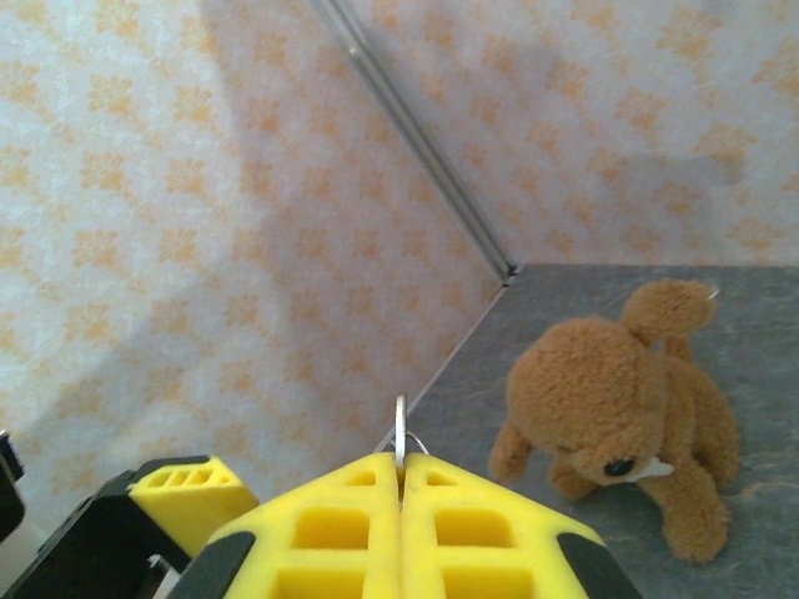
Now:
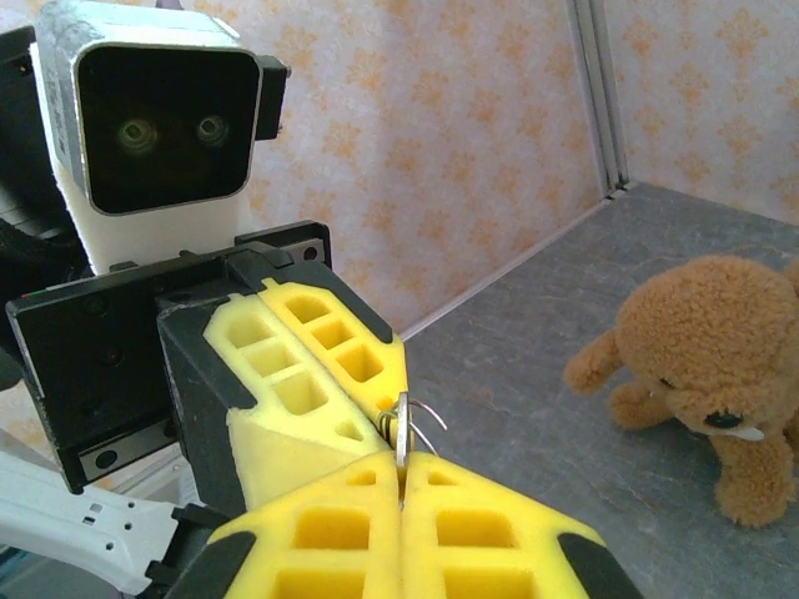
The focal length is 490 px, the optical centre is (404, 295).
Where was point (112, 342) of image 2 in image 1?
moved
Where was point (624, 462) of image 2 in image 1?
hidden
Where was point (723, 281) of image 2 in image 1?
[569, 343]
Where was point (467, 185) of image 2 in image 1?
[373, 313]
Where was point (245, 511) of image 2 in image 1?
moved
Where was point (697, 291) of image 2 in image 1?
[551, 359]
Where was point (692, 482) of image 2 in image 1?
[645, 533]
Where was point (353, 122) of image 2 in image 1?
[249, 292]
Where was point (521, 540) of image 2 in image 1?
on the gripper
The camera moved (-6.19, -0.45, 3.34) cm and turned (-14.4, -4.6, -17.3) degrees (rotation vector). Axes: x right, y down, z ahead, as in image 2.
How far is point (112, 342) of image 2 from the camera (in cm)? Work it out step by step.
In image 1: it moved, so can't triangulate
Depth ≈ 13.0 cm
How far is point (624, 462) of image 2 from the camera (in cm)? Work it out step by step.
In image 1: hidden, so can't triangulate
Depth ≈ 46.6 cm
